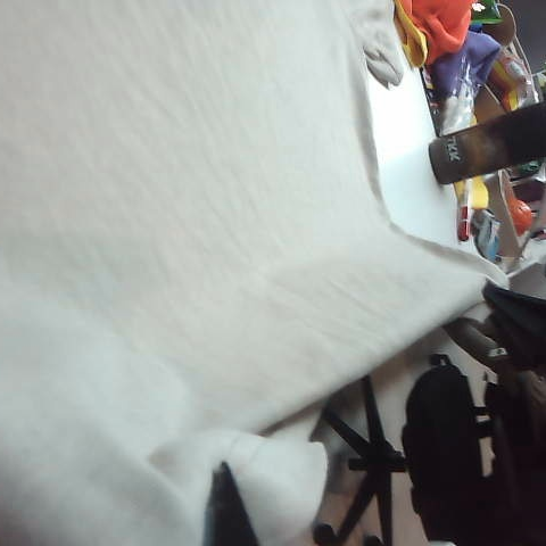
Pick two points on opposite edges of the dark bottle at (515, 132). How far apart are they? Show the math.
Actual span ≈ 6.8 cm
Edge pixels: (509, 113), (525, 163)
Span in pixels = √((525 - 509)² + (163 - 113)²) = 52 px
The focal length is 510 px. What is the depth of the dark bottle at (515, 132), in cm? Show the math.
Distance from the camera = focal length · actual span / span in pixels = 510 · 6.8 / 52 = 66.7 cm
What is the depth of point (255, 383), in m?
0.253
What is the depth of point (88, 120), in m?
0.229
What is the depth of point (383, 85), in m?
0.619
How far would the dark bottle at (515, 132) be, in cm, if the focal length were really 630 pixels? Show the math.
Distance from the camera = focal length · actual span / span in pixels = 630 · 6.8 / 52 = 82.4 cm
